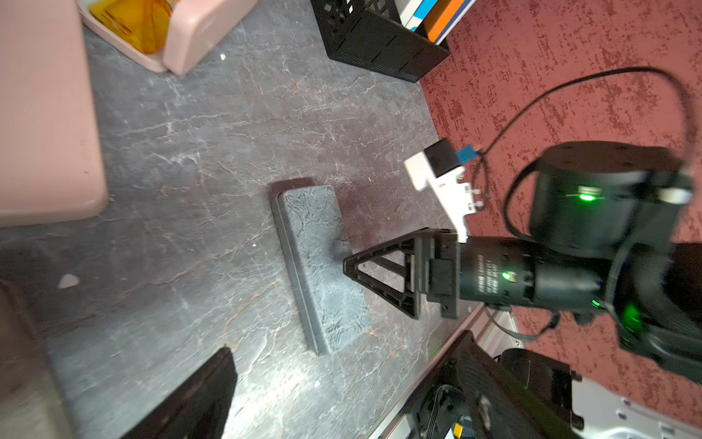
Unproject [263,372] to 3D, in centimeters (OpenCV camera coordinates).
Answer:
(-7.9, 13.4, 22.7)

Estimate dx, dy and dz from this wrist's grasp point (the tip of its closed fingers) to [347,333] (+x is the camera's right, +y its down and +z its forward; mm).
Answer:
(-1, 63, 162)

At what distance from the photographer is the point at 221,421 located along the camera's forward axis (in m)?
0.085

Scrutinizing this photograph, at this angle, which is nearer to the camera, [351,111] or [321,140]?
[321,140]

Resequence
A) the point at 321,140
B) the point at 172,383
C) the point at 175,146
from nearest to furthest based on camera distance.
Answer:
the point at 172,383, the point at 175,146, the point at 321,140

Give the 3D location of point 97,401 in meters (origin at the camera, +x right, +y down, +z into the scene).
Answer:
(-0.165, 0.113, 0.161)

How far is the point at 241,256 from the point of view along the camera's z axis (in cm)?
24.0

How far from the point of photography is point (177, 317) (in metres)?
0.198

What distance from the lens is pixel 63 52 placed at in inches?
6.66

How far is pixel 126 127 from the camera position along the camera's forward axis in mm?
206

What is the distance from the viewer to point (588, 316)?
0.185 metres

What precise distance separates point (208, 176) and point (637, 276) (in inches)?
13.40

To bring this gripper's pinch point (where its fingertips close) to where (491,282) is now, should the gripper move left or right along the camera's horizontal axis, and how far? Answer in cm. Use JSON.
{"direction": "right", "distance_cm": 11.8}

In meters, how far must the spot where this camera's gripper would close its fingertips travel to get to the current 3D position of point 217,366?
0.046

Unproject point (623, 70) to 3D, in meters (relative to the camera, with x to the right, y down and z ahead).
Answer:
(0.445, -0.222, 0.397)

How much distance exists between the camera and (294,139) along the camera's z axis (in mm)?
313

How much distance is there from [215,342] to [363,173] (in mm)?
274

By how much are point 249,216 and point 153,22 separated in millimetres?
186

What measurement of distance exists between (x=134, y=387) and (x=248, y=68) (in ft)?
1.004

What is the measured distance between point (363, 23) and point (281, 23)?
117 millimetres

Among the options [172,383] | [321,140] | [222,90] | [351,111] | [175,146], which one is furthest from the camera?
[351,111]

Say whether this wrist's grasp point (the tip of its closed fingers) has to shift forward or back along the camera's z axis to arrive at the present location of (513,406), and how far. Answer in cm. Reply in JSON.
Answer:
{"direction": "back", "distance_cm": 2.9}

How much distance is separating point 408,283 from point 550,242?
0.347ft

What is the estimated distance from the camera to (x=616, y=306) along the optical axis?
171 mm

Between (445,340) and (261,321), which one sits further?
(445,340)

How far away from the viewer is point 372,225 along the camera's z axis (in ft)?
1.199

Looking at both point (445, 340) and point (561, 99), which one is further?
point (561, 99)
